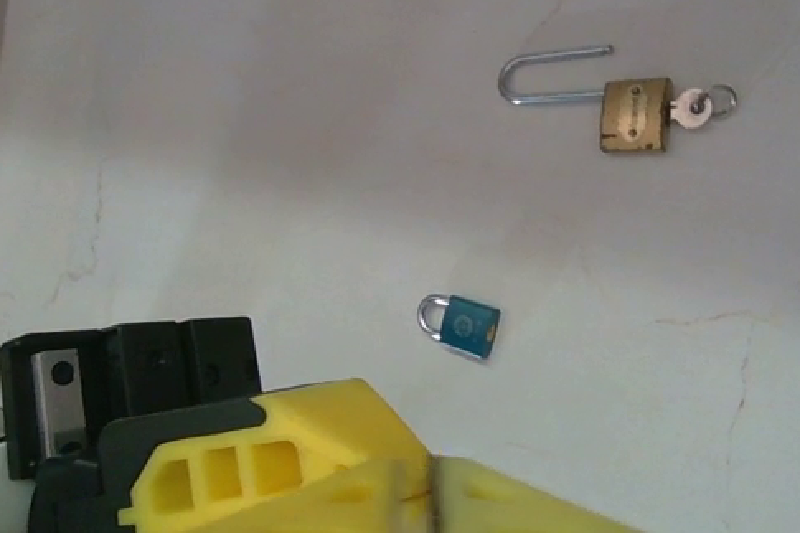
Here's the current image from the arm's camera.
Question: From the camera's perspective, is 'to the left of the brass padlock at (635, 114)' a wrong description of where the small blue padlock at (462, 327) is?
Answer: no

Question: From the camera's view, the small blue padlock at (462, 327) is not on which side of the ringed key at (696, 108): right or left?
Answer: right

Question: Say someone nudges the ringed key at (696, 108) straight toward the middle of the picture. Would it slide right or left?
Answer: left

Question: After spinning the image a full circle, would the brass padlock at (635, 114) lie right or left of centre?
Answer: right

